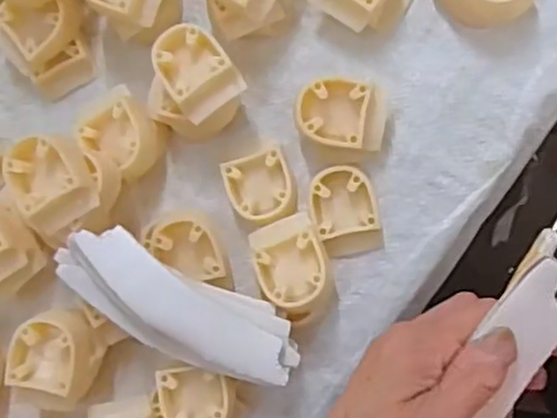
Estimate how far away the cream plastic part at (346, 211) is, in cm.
48.7
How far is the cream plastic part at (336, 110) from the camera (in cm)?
48.4
